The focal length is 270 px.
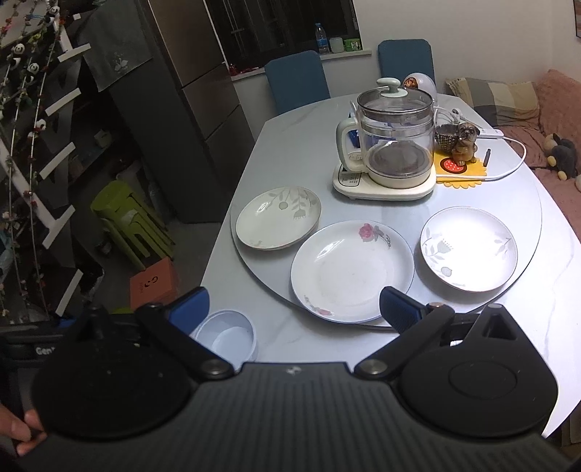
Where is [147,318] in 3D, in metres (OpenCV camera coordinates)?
(-0.048, 0.031, 0.075)

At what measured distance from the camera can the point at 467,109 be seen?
0.807m

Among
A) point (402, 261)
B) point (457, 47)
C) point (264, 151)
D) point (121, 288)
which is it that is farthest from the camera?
point (121, 288)

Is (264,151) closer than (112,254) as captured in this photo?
Yes

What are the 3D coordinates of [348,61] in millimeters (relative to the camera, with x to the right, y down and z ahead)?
(357, -1061, 1518)

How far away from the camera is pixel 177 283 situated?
157.5cm

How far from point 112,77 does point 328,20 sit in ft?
4.605

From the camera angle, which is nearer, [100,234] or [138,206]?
[138,206]

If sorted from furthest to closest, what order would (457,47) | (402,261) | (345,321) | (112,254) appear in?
1. (112,254)
2. (457,47)
3. (402,261)
4. (345,321)

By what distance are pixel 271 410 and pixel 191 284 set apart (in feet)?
5.592

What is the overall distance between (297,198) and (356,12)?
148.5 centimetres

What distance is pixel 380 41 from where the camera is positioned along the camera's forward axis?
1383 mm

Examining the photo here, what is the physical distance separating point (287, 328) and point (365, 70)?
1694 mm

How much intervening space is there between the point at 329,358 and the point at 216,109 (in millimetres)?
1556

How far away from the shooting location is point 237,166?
5.912 feet

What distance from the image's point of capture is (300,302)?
398mm

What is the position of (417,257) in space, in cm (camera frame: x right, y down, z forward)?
(21.3, 5.9, 43.0)

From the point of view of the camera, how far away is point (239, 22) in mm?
1449

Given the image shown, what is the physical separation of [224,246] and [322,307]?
0.309 m

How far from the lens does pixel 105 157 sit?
6.546ft

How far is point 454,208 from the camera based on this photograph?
0.440m

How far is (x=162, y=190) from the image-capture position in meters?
1.800

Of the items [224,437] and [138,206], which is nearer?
[224,437]
